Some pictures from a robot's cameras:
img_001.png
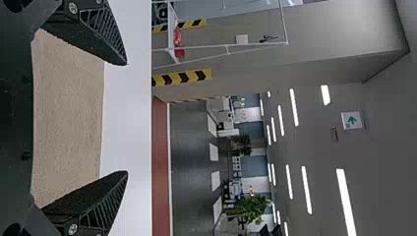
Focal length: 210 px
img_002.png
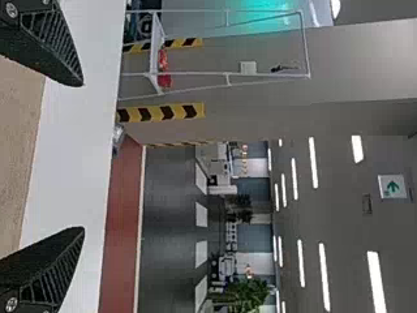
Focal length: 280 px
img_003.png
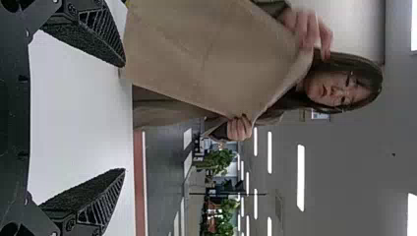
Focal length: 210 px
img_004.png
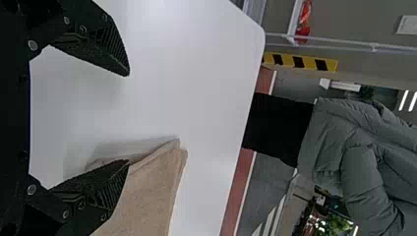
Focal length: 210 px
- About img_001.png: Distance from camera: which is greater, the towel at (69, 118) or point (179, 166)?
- point (179, 166)
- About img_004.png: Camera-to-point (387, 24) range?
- about 1.50 metres
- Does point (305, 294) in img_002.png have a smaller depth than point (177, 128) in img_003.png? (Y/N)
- N
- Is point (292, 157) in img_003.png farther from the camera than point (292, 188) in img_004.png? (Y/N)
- N
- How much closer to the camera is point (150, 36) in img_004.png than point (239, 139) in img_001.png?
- 13.72 metres
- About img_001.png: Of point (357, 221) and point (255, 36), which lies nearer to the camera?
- point (255, 36)
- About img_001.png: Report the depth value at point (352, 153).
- about 3.20 metres
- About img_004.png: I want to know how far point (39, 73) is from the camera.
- about 0.21 metres
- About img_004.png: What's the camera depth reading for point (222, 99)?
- about 0.45 metres
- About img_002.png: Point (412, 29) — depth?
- about 2.18 metres
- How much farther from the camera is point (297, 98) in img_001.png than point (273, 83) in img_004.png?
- 2.94 metres
